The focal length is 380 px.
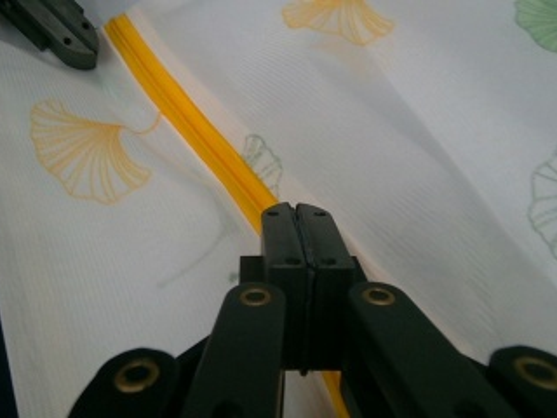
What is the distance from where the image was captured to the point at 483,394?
0.047 m

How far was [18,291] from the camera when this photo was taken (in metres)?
0.114

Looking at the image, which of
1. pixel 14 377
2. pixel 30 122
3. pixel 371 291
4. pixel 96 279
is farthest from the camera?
pixel 30 122

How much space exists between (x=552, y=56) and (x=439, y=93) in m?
0.048

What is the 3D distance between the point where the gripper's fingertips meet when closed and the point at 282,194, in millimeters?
32

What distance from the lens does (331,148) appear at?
0.150 metres

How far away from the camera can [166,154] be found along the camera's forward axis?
158 millimetres

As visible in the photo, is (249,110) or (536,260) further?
(249,110)

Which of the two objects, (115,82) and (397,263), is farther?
(115,82)

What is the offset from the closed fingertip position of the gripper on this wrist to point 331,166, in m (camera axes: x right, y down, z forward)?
(0.017, -0.023, 0.034)

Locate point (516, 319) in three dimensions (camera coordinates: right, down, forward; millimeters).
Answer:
(67, 31, 109)

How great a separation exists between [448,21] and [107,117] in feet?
0.531

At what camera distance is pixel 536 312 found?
0.122m

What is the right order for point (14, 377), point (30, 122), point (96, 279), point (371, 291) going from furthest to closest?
point (30, 122)
point (96, 279)
point (14, 377)
point (371, 291)

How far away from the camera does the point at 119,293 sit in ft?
0.389

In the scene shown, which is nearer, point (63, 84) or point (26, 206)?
point (26, 206)

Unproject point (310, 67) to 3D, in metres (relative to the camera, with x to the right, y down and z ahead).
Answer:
(0.014, -0.064, 0.170)

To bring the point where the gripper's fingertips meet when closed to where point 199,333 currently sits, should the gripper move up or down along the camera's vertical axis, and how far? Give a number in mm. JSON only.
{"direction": "down", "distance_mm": 30}

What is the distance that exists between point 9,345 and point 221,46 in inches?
5.89

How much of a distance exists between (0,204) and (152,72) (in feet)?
0.288

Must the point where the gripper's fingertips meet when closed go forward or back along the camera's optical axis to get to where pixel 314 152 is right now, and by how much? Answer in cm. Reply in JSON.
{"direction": "forward", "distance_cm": 3.8}

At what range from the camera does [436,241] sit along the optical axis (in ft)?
0.426

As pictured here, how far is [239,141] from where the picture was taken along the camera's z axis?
158 millimetres

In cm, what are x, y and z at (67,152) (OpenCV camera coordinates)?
(-8.8, -2.4, 15.3)

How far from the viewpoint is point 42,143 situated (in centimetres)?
15.5
